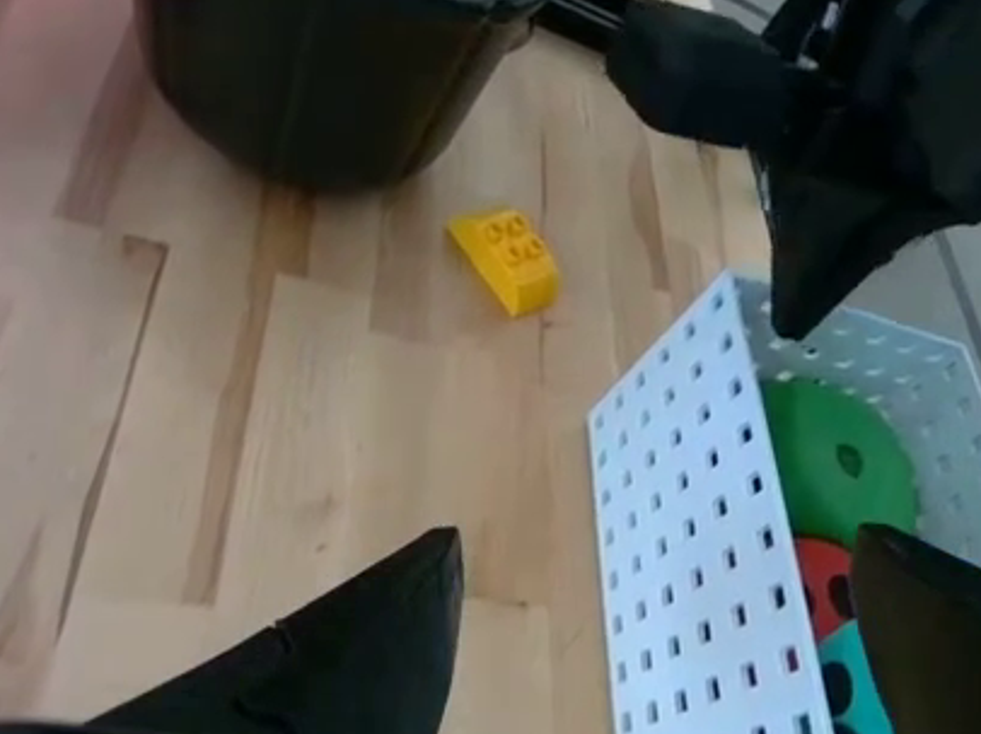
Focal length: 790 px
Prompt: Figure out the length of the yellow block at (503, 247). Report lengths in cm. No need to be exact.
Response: Approximately 6 cm

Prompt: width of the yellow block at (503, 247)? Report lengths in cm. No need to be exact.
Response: Approximately 4 cm

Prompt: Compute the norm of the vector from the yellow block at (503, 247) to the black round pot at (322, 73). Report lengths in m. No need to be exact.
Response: Approximately 0.12 m

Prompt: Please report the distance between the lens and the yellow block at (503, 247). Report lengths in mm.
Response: Approximately 403 mm

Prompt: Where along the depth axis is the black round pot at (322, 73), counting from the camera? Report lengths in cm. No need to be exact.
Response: Approximately 31 cm

